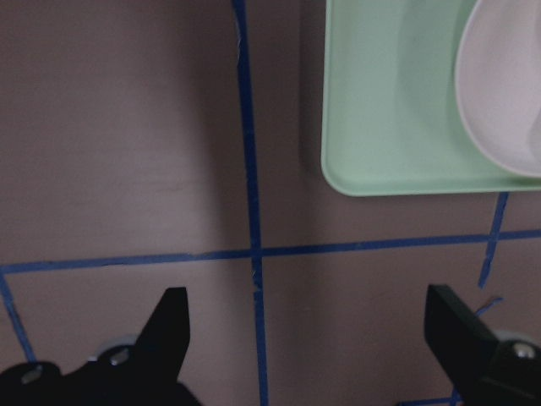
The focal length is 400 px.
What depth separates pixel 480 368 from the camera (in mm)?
105

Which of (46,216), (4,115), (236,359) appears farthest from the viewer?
(236,359)

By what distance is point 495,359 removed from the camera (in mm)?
100

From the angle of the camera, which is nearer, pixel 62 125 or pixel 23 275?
pixel 62 125

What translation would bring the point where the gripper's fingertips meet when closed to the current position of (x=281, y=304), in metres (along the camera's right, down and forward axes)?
(-0.008, 0.067, 0.247)

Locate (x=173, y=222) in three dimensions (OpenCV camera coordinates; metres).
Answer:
(-0.094, 0.019, 0.357)

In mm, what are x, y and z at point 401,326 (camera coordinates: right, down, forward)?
(137, 138, 436)

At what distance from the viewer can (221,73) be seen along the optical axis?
1.010 ft

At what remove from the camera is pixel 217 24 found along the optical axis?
293 mm

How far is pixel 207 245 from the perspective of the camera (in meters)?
0.370

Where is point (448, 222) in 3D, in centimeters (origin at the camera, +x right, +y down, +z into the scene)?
(16.7, 2.1, 38.6)

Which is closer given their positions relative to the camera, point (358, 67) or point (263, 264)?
point (358, 67)

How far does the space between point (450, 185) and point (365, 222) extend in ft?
0.271

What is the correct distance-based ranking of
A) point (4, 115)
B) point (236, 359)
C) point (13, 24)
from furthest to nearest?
point (236, 359) > point (4, 115) > point (13, 24)

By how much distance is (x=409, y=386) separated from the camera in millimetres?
477

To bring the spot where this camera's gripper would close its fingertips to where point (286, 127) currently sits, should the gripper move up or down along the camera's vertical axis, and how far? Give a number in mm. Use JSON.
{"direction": "up", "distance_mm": 101}

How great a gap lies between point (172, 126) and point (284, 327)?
23.7 cm

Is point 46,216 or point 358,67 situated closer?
point 358,67

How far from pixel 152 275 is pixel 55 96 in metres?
0.176

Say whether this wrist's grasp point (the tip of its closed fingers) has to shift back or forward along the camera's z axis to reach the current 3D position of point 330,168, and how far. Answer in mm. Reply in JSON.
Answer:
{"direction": "forward", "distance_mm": 187}

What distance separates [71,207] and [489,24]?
1.234ft

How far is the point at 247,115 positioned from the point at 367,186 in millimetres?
123

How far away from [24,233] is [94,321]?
11.1 centimetres

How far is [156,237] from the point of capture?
1.184 ft

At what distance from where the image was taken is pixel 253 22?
29.5cm

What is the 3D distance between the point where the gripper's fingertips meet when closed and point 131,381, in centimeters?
8.3

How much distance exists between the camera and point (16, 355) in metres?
0.401
